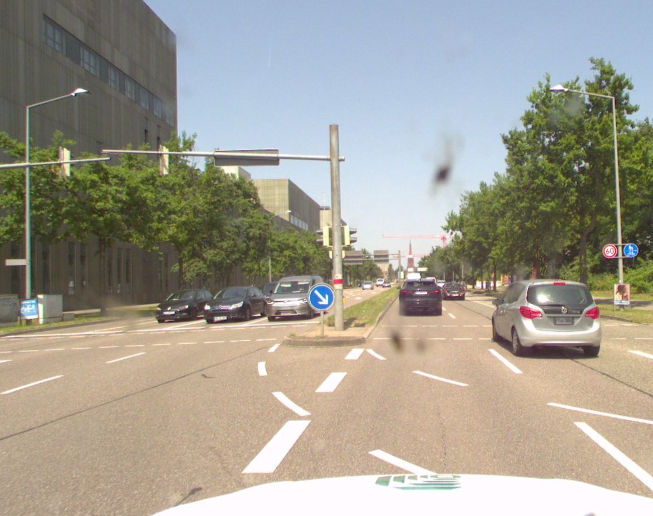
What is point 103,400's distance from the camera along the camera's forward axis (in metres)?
7.48

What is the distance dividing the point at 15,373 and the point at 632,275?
37751mm

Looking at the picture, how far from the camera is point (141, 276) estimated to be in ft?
161

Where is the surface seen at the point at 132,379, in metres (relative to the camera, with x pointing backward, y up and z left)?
(-9.17, -1.97, 3.06)

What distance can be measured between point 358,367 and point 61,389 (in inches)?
180

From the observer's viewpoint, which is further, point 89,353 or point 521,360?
point 89,353

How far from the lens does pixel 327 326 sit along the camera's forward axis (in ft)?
57.1

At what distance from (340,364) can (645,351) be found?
259 inches

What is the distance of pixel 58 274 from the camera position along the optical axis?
38.4 metres

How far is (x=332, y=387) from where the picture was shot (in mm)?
7414

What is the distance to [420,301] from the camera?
2173cm

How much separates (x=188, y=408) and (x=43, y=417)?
62.8 inches

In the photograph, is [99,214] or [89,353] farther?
[99,214]

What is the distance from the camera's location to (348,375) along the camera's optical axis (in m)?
8.37

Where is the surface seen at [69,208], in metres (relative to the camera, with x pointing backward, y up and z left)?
(-27.52, 2.25, 11.89)

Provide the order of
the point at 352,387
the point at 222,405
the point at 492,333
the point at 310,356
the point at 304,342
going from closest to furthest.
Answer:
1. the point at 222,405
2. the point at 352,387
3. the point at 310,356
4. the point at 304,342
5. the point at 492,333

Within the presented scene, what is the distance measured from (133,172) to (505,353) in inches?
1007

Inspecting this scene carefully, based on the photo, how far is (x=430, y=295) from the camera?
21.8m

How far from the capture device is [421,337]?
45.8 feet

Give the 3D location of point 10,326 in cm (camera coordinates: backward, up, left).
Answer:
(-2398, -286, 1265)

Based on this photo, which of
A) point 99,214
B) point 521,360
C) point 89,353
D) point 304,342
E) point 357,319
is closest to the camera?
point 521,360

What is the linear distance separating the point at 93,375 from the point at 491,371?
269 inches
